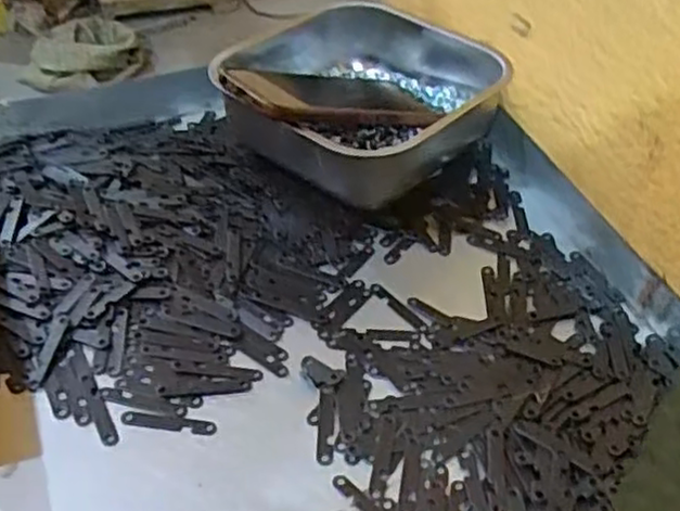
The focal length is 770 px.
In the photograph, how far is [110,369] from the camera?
0.451 m

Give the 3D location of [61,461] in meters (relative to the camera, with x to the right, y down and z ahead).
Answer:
(-0.145, 0.108, 0.405)

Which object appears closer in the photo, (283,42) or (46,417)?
(46,417)

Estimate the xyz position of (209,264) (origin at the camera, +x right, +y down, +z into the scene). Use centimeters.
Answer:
(-8.6, 0.7, 51.8)

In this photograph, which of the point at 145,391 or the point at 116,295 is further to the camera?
the point at 116,295

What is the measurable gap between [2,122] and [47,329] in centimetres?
20.8

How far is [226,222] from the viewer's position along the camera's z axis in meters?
0.547

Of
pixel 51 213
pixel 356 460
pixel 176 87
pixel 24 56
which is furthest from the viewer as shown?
pixel 24 56

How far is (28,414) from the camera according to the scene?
0.431 m

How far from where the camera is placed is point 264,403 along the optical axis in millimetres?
436

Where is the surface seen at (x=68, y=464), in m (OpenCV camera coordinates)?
(-0.141, 0.109, 0.404)

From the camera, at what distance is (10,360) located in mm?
456

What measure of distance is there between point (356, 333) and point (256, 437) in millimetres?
94

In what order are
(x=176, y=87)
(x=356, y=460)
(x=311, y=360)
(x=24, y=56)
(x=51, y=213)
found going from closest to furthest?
(x=356, y=460) → (x=311, y=360) → (x=51, y=213) → (x=176, y=87) → (x=24, y=56)

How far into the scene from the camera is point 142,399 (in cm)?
43.5

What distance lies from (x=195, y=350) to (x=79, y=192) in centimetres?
17.1

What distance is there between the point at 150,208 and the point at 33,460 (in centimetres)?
20.4

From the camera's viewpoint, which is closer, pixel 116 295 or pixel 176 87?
pixel 116 295

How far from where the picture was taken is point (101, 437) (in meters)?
0.417

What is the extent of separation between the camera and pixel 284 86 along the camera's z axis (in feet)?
2.000

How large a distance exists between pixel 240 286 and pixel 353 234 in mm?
90

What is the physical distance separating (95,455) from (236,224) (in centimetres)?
19.4

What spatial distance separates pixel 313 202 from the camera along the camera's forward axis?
559 mm
